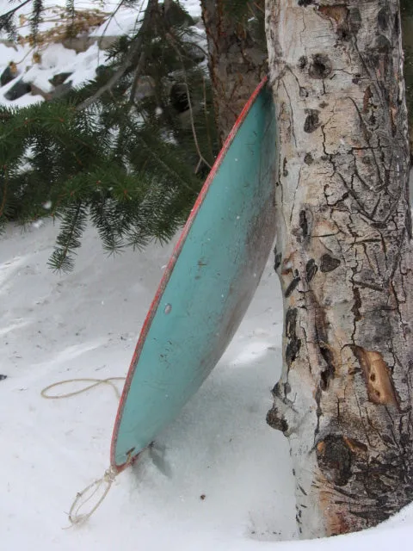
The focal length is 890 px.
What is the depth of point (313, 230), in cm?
121.7
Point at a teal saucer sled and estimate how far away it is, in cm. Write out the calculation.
Pixel: (204, 282)
Edge pixels: (121, 468), (269, 89)
Size in the image = √((269 - 121)² + (468 - 89)²) = 407 px
Physical size ≈ 60.3 cm
Distance = focal length · physical size / size in the image = 890 · 60.3 / 407 = 131.9 cm
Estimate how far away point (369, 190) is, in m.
1.194
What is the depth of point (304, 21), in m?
1.198
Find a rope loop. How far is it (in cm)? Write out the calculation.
Pixel: (81, 390)
Edge pixels: (40, 393), (124, 380)
Size in the image = √((124 - 40)² + (393 - 380)²) = 85 px
Physical size ≈ 15.3 cm
Distance = focal length · physical size / size in the image = 890 · 15.3 / 85 = 160.2 cm
